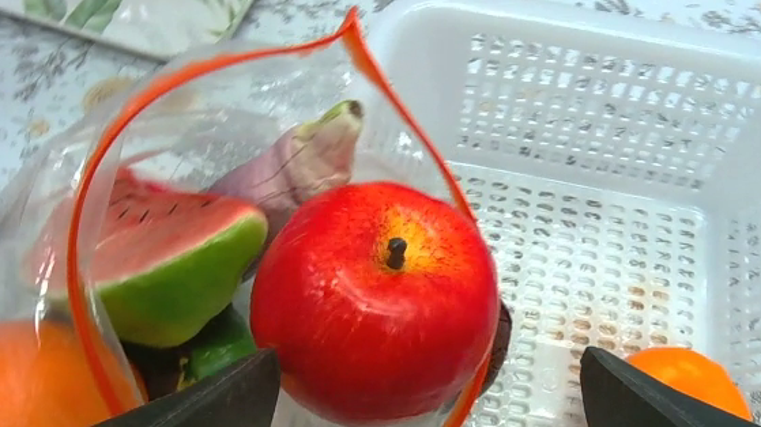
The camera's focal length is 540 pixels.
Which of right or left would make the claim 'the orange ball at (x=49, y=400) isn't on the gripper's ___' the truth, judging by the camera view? Right.
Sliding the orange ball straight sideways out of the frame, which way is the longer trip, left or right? Right.
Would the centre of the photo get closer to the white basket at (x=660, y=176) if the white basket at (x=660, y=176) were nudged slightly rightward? No.
